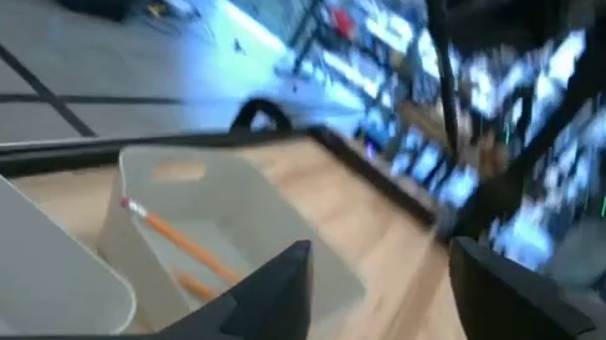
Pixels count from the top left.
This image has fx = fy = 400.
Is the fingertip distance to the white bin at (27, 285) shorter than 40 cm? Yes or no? Yes
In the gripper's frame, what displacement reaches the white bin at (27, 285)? Left: 18.8 cm, down: 7.5 cm and forward: 9.5 cm
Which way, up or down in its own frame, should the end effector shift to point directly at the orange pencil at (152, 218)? Down
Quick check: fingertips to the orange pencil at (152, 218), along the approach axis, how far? Approx. 16.9 cm
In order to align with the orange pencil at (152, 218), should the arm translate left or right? Left
